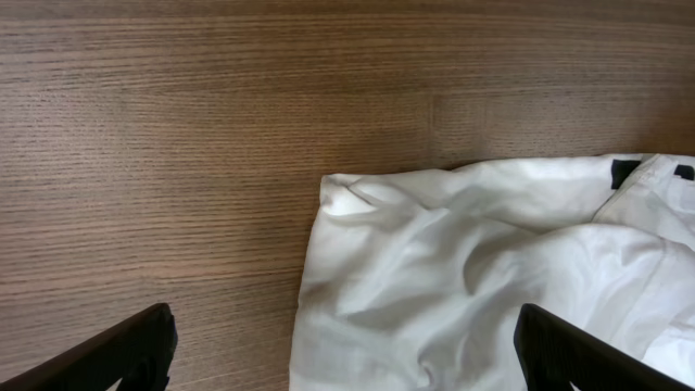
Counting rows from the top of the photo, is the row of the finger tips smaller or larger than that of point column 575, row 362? Smaller.
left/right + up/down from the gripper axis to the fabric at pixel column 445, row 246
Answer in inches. right 2.4, down 2.0
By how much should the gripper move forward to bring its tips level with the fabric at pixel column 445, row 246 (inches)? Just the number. 4.4
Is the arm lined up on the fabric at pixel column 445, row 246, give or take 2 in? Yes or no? No.
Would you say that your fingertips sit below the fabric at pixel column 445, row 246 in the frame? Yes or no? Yes.
